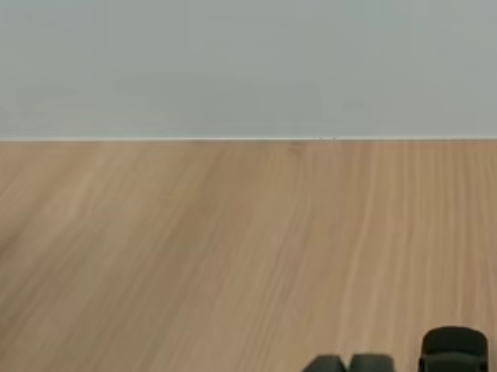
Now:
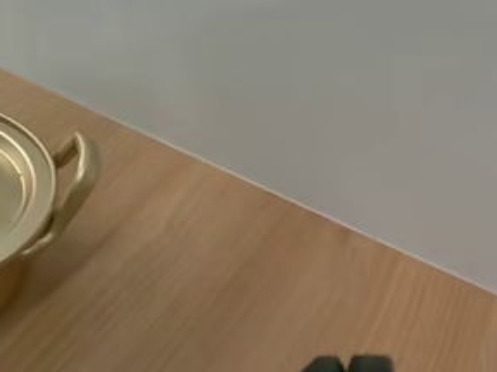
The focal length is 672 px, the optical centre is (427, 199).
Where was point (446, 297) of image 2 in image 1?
[440, 160]
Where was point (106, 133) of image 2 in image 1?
out of view
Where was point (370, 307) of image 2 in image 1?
[354, 199]
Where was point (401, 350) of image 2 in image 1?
[408, 224]
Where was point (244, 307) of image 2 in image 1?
[198, 250]
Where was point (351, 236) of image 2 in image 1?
[306, 146]
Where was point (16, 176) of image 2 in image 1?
out of view
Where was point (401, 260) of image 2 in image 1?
[373, 147]
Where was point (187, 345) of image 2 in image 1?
[136, 310]
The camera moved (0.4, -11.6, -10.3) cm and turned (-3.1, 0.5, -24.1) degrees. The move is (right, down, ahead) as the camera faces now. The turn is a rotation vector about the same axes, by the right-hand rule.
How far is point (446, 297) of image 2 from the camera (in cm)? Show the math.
Match in image 1: (440, 160)
Lens distortion: small
With the camera's turn undone = (440, 160) rotated by (3.1, -0.5, 24.1) degrees = (457, 132)
Parallax in y = 132 - 297 = -165 px
Pixels from centre = 132 - 199 = -67 px
Depth = (focal length * move down - pixels from centre * move ahead) / parallax = (672 * (-11.6) - (-67) * (-10.3)) / (-165) = (-7795.2 - 690.1) / (-165) = -8485.3 / (-165) = 51.4 cm
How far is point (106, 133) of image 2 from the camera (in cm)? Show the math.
Match in image 1: out of view, so can't triangulate
Depth by eye ~ 53.6 cm
